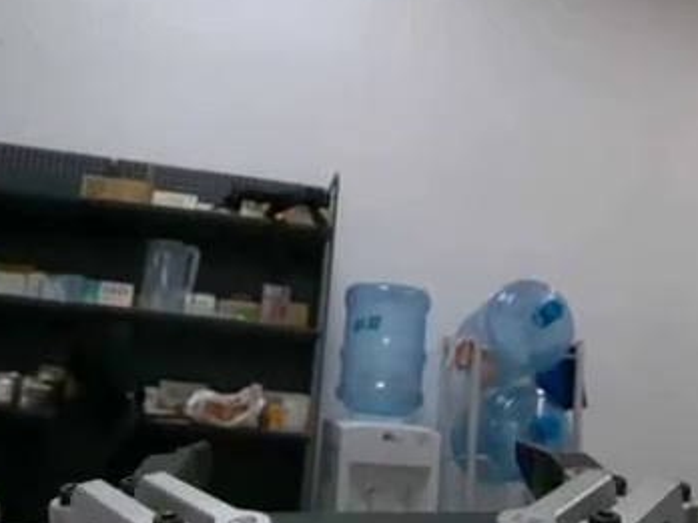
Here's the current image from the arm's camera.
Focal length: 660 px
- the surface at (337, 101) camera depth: 2357 millimetres
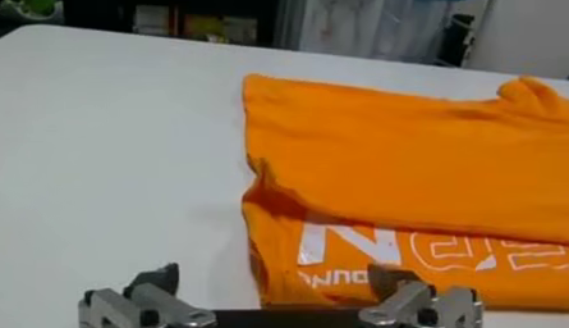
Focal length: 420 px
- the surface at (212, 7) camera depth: 1804 millimetres
